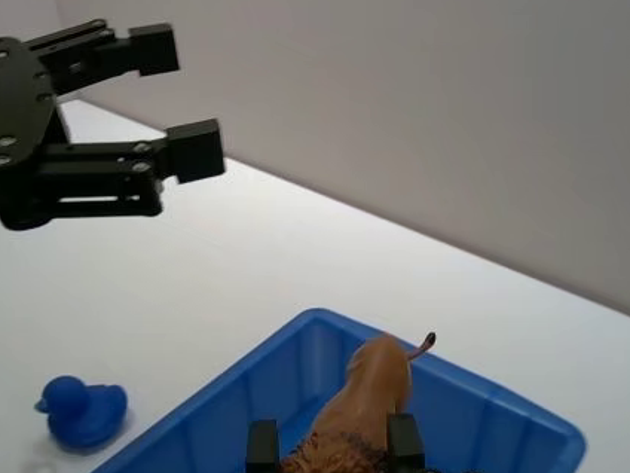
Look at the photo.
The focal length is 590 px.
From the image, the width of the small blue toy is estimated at 53mm.
